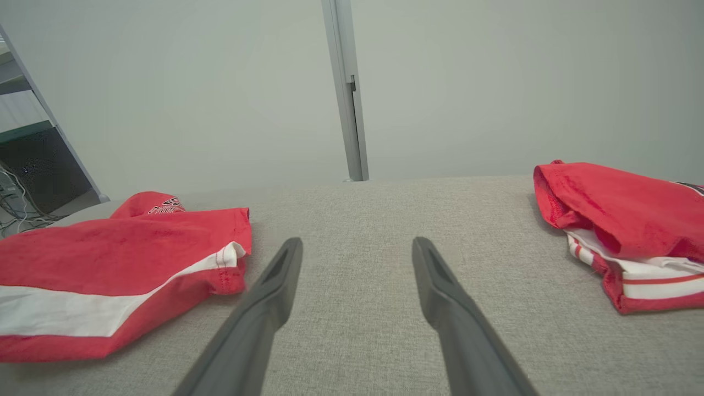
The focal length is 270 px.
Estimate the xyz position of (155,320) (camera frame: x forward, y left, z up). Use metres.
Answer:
(0.211, 0.154, -0.079)

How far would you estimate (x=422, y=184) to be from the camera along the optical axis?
40.6 centimetres

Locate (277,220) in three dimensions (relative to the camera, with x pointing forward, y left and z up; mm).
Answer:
(346, 94, 1)

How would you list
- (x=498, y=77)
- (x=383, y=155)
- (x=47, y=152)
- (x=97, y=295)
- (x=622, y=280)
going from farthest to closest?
(x=47, y=152)
(x=383, y=155)
(x=498, y=77)
(x=97, y=295)
(x=622, y=280)

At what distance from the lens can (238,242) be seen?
0.279 metres

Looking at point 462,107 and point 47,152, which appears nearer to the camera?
point 462,107

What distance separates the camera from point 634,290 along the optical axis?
0.173 m

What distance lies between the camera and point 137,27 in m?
0.651

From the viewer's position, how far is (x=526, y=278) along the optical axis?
213mm

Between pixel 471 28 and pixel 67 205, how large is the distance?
2197mm

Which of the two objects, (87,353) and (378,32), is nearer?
(87,353)

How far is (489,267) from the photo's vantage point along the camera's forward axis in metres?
0.228

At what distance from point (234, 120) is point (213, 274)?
2.156 ft

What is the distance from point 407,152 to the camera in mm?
697

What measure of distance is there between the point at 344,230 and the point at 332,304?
0.351 feet

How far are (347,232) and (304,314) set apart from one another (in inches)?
4.46

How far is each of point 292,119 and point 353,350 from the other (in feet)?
2.180

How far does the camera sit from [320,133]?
73.0 centimetres

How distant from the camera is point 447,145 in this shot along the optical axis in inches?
26.19

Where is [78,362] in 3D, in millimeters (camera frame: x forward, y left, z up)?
(205, 216, -112)

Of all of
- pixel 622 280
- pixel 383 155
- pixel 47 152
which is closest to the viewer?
pixel 622 280

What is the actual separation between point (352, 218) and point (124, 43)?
0.827 meters
